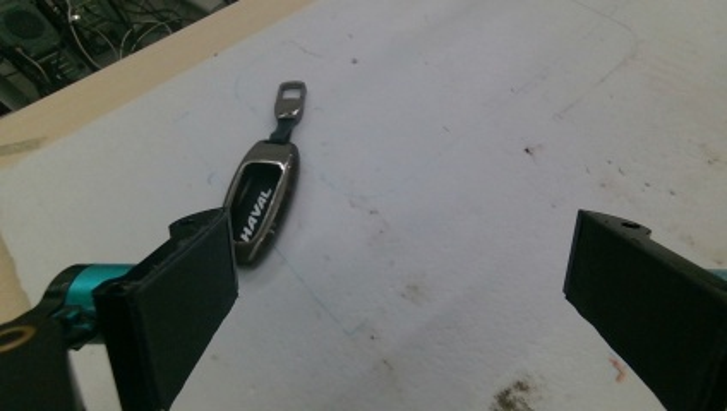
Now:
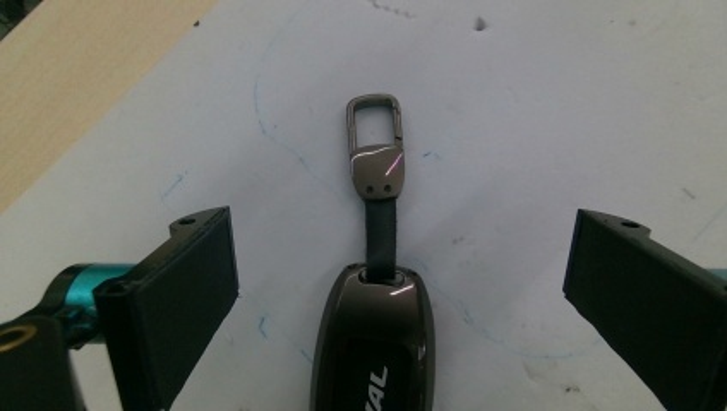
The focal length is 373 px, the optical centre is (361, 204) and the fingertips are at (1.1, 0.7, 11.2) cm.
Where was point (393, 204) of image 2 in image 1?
[293, 124]
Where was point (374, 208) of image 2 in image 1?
[282, 121]
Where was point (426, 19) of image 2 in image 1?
[328, 58]
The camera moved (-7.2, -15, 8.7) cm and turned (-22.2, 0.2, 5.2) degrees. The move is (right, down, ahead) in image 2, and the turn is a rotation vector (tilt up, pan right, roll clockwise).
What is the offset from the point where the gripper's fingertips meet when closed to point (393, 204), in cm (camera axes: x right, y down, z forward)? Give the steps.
In image 1: (293, 124)
Lens distortion: small
With the camera's turn undone = (293, 124) rotated by (22.2, -0.2, -5.2) degrees = (264, -42)
Disparity in y = -42 − 204 = -246 px
Pixels from centre = -42 − 204 = -246 px
Depth = (focal length × move down − pixels from centre × move ahead) / disparity = (373 × (-15) − (-246) × 8.7) / (-246) = (-5595 − (-2140.2)) / (-246) = -3454.8 / (-246) = 14.0 cm
Right of the camera = (x − centre x) × depth / focal length = (393 − 361) × 14.0 / 373 = 1.2 cm
Down from the camera = (y − centre y) × depth / focal length = (204 − 204) × 14.0 / 373 = 0.0 cm
From the fingertips = (right, down, depth) − fingertips = (1.2, 0.0, 14.0) − (1.1, 0.7, 11.2) = (0.1, -0.7, 2.8) cm
Between the fingers? no
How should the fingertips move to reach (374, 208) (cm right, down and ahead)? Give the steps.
In image 1: (282, 121)
Lens distortion: small
With the camera's turn undone = (282, 121) rotated by (22.2, -0.2, -5.2) degrees = (250, -45)
Disparity in y = -45 − 208 = -253 px
Pixels from centre = -45 − 204 = -249 px
Depth = (focal length × move down − pixels from centre × move ahead) / disparity = (373 × (-15) − (-249) × 8.7) / (-253) = (-5595 − (-2166.3)) / (-253) = -3428.7 / (-253) = 13.6 cm
Right of the camera = (x − centre x) × depth / focal length = (374 − 361) × 13.6 / 373 = 0.5 cm
Down from the camera = (y − centre y) × depth / focal length = (208 − 204) × 13.6 / 373 = 0.1 cm
From the fingertips = (right, down, depth) − fingertips = (0.5, 0.1, 13.6) − (1.1, 0.7, 11.2) = (-0.6, -0.6, 2.4) cm
Between the fingers? no
